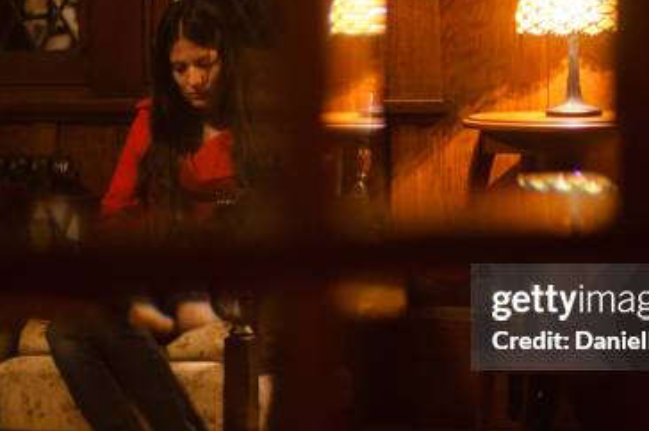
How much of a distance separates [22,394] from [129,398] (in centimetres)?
27

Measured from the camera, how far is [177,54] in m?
3.68

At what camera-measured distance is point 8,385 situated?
3678 mm

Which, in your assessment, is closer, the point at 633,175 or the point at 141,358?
the point at 633,175

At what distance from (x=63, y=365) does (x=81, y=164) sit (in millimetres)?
1409

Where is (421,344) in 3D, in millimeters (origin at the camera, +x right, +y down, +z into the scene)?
(290, 386, 4284)

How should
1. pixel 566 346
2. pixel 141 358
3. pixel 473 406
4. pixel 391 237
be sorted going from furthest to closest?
pixel 473 406 → pixel 141 358 → pixel 566 346 → pixel 391 237

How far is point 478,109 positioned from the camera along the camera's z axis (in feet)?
14.0

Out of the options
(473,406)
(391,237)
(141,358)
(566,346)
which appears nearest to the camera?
(391,237)

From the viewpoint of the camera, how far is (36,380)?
3.66 m

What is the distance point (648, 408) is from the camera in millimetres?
719

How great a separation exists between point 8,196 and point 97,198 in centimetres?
70

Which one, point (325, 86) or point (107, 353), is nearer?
point (325, 86)

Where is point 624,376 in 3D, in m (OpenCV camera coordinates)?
(0.15, 0.08, 0.73)

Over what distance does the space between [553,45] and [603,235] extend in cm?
355

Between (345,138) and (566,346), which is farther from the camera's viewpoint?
(345,138)

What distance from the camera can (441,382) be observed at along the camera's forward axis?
4279 millimetres

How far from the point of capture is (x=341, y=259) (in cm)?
69

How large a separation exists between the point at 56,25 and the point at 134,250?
4477 millimetres

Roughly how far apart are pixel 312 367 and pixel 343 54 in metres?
3.78

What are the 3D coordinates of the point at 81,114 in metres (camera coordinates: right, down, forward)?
(-0.82, -0.34, 4.85)

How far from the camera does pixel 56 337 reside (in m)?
3.64

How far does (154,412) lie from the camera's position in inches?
142
